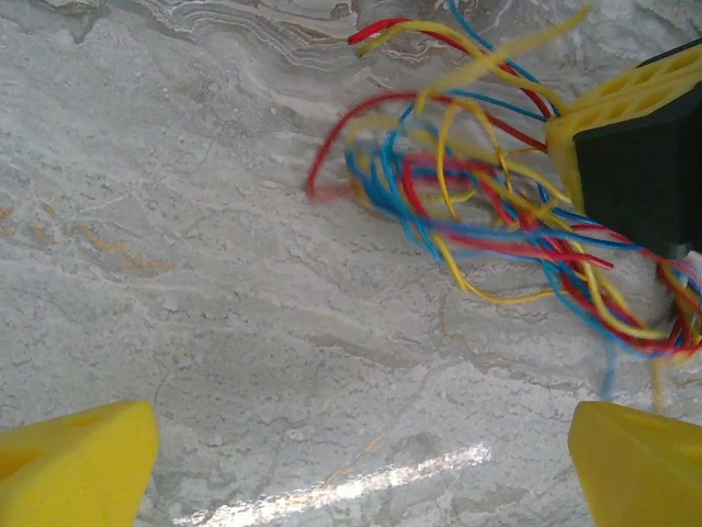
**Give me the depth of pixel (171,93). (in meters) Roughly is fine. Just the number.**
0.16

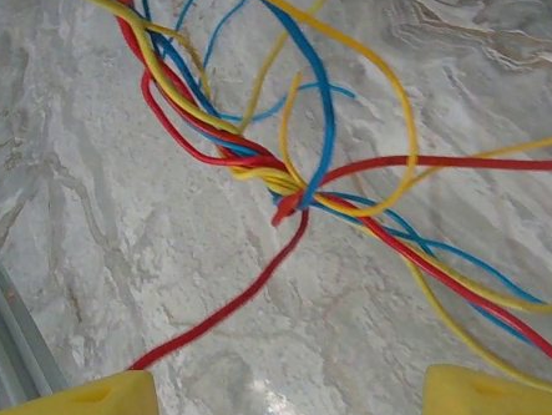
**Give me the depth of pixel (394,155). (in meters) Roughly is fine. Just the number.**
0.20

